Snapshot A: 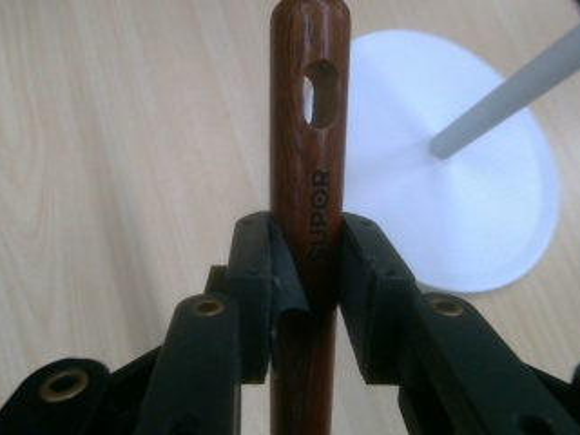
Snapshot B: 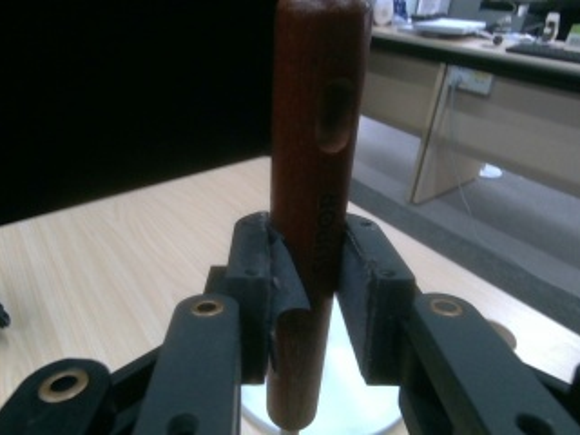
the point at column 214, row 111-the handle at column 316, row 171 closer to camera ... handle at column 316, row 171
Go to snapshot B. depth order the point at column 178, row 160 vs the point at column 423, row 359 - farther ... point at column 178, row 160
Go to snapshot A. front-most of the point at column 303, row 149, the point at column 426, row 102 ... point at column 303, row 149
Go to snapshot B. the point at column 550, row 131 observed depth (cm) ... 156.9
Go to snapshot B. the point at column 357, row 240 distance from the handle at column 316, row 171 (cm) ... 1.8
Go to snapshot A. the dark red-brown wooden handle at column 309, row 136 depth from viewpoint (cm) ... 8.7
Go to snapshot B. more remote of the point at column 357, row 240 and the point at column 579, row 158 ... point at column 579, row 158
